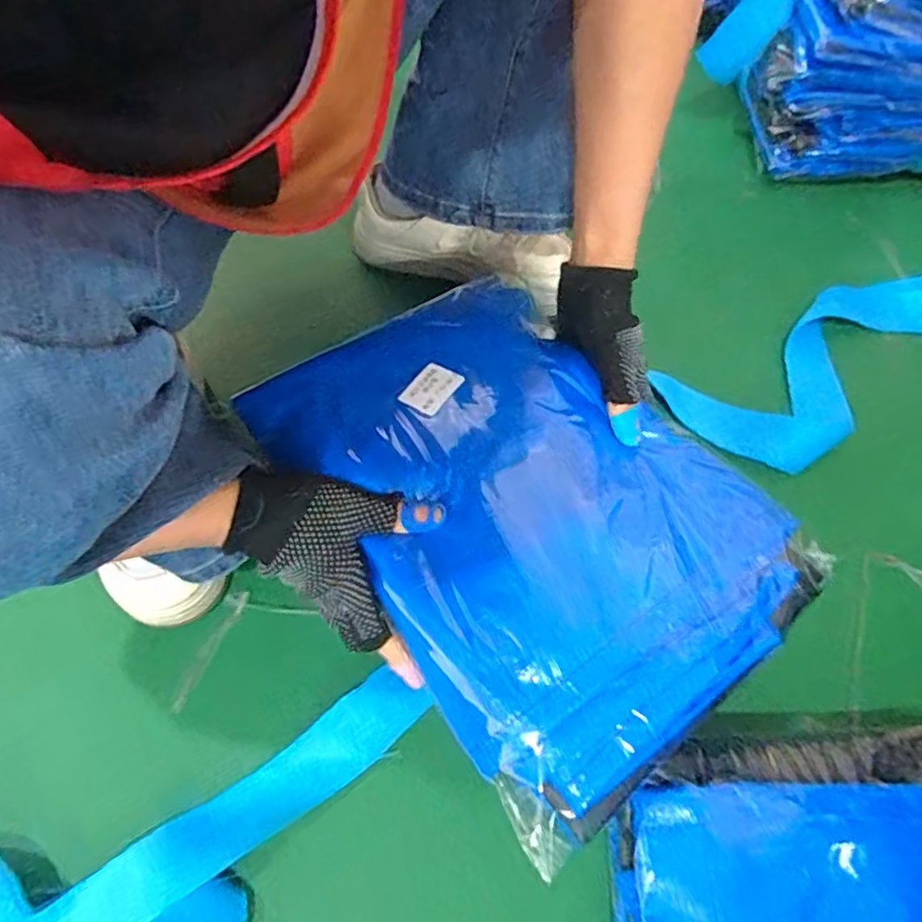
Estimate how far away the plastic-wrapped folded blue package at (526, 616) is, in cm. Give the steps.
Edges: (305, 360), (607, 822)
Real span ~ 35.4 cm
Span in pixels = sqrt((607 - 305)**2 + (822 - 360)**2) = 552 px
Focal length ~ 620 px
Distance = focal length * real span / span in pixels = 620 * 35.4 / 552 = 39.8 cm
